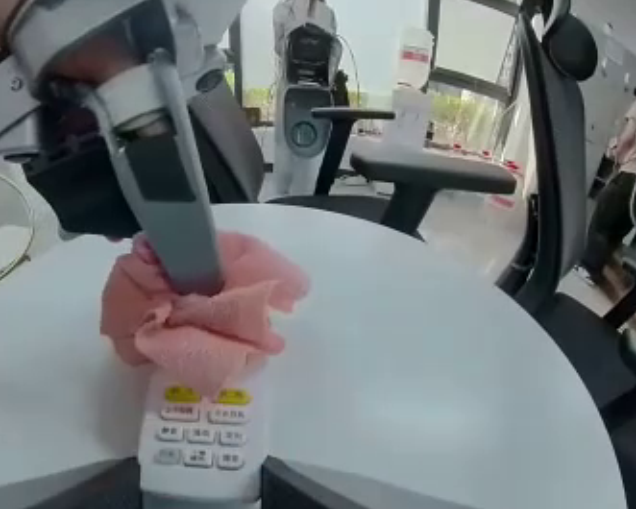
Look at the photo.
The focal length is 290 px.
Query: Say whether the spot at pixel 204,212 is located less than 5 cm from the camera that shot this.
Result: no
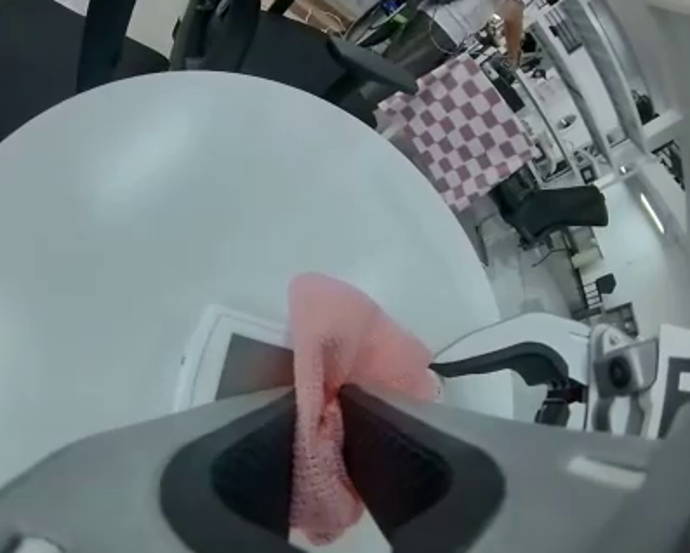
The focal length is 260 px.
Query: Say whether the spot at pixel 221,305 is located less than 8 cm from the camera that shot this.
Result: no
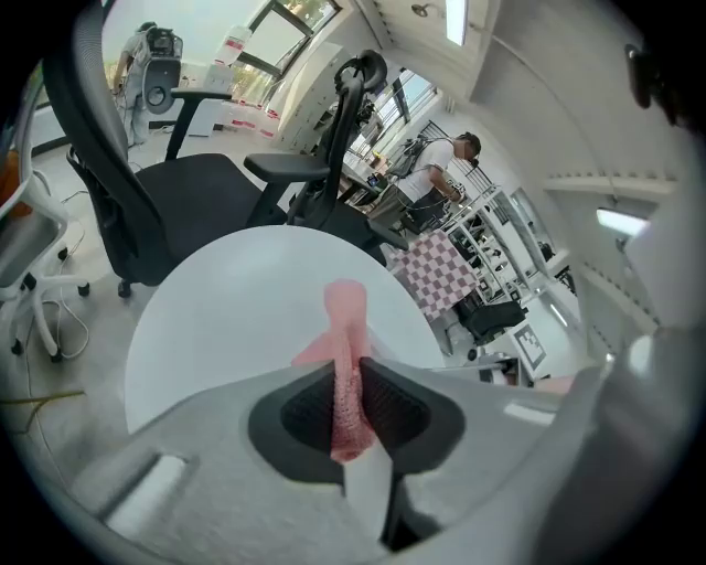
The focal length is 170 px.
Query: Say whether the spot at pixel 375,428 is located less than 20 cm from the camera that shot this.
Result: yes
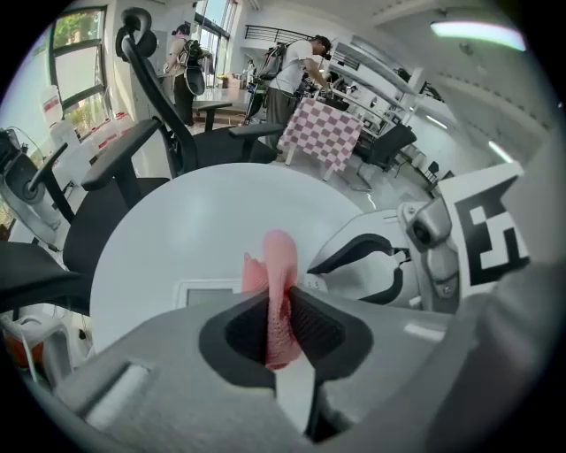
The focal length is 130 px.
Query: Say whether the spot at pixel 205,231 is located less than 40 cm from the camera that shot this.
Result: yes
